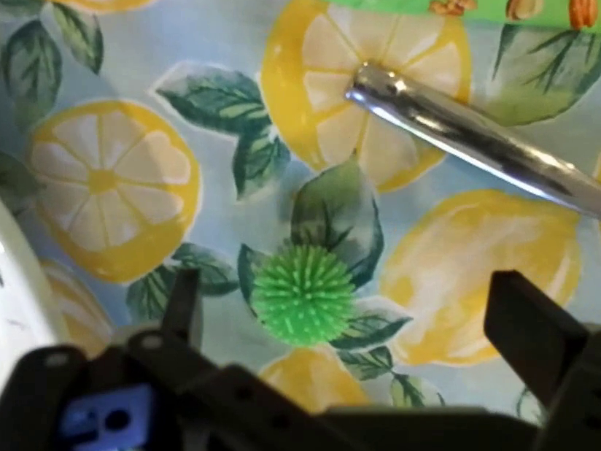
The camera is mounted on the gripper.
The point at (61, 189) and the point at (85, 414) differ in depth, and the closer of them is the point at (85, 414).
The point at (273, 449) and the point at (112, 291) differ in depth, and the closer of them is the point at (273, 449).
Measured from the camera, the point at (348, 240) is 21.5 cm away.
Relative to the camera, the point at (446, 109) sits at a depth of 19.4 cm.
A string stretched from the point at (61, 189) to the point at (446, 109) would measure 15.6 cm.
